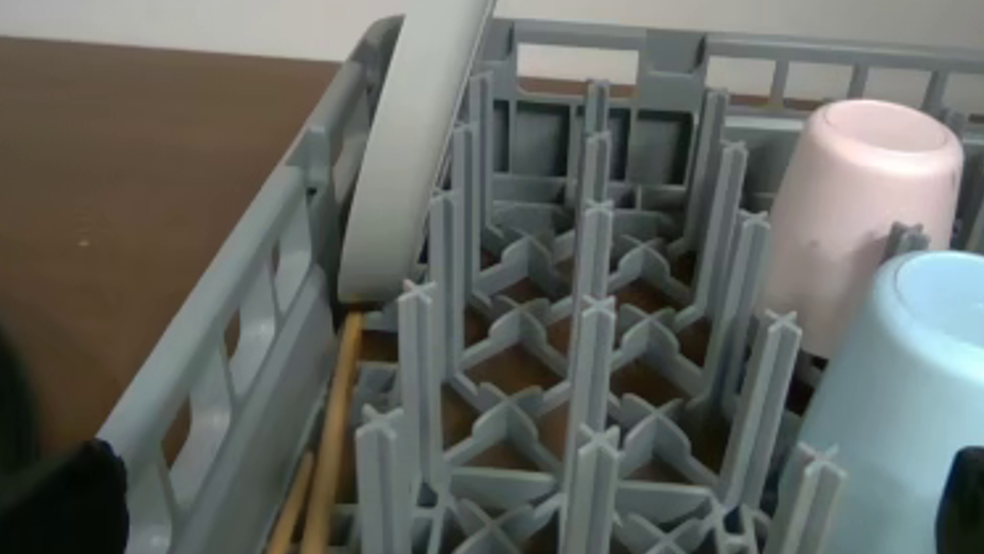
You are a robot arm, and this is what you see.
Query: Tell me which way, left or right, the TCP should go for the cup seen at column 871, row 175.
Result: right
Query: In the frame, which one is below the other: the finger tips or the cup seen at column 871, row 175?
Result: the finger tips
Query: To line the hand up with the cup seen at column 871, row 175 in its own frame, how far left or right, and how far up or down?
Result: right 121 mm, down 56 mm
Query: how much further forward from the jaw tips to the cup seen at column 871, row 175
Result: approximately 206 mm
